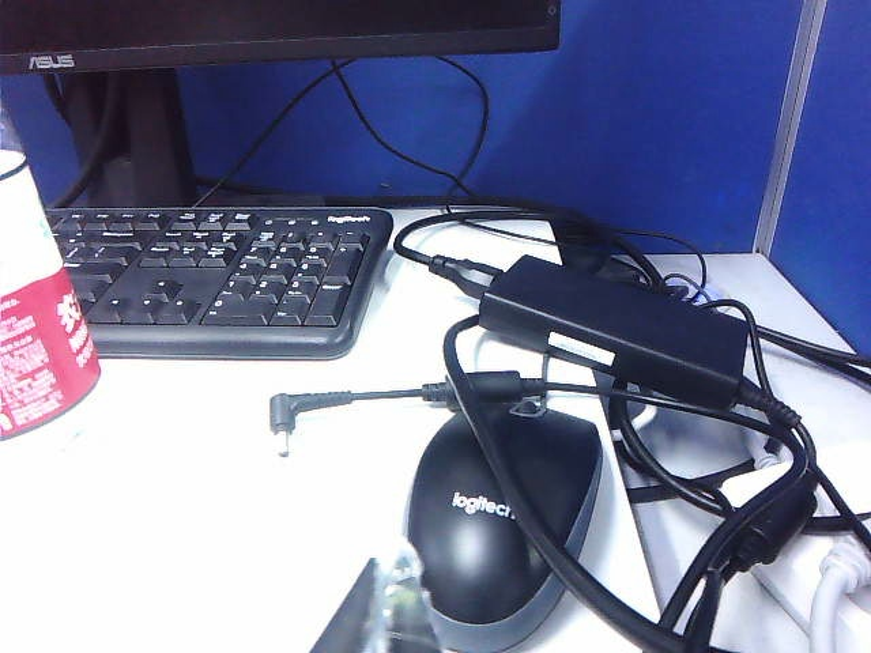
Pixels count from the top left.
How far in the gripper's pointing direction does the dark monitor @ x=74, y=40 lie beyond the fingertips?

The dark monitor @ x=74, y=40 is 0.34 meters ahead.

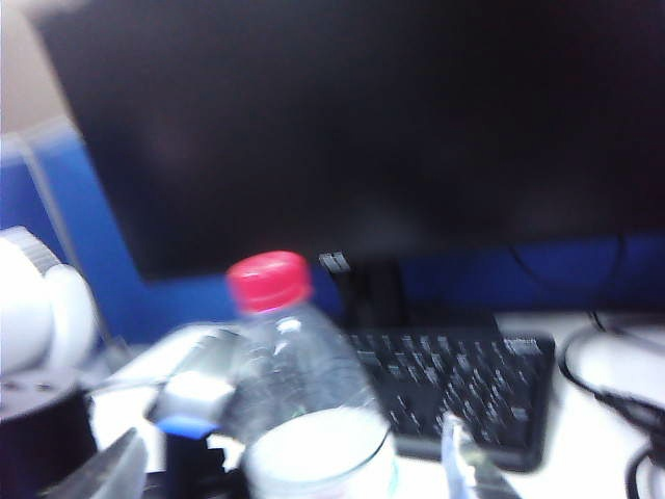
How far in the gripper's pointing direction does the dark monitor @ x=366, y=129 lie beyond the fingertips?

The dark monitor @ x=366, y=129 is 0.36 meters ahead.

